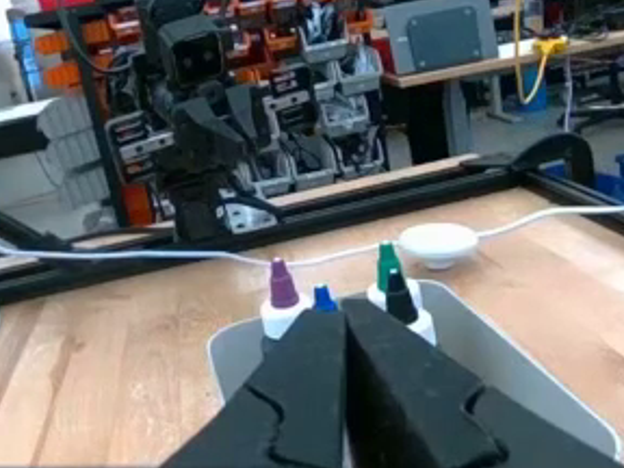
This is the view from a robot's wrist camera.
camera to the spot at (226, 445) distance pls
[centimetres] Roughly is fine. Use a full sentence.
The spot at (226, 445) sits 6 centimetres from the camera.
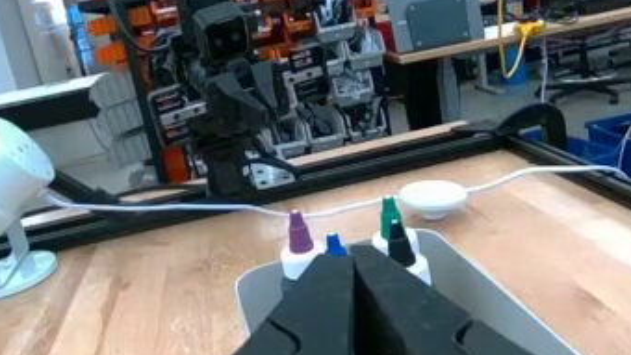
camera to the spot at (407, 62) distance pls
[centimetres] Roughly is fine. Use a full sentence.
The spot at (407, 62) sits 226 centimetres from the camera.
